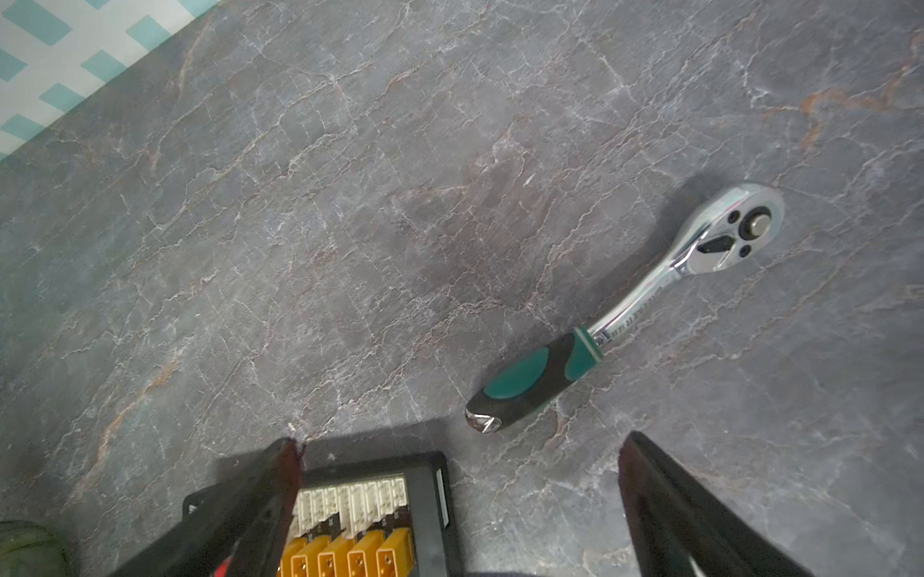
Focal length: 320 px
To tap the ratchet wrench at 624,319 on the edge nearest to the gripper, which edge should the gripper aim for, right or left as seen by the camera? left
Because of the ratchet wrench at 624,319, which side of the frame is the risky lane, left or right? right
